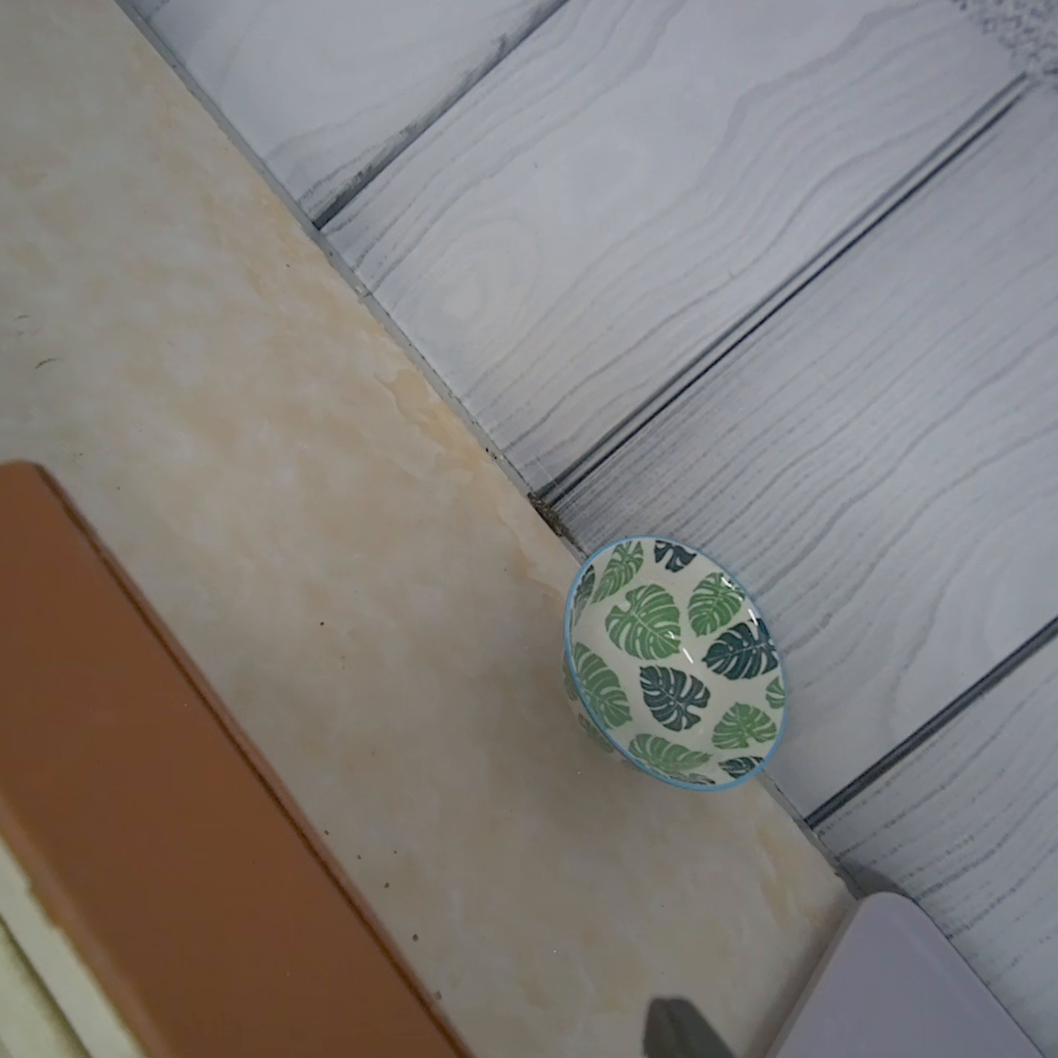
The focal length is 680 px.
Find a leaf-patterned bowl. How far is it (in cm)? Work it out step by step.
Location: (674, 677)
Endpoints: (565, 662), (780, 662)
Size in the image = 780 - 565 = 215 px
True size ≈ 10.4 cm
Distance = focal length × true size / size in the image = 680 × 10.4 / 215 = 32.9 cm
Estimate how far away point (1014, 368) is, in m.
0.29
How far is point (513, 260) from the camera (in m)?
0.36
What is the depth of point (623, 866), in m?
0.33
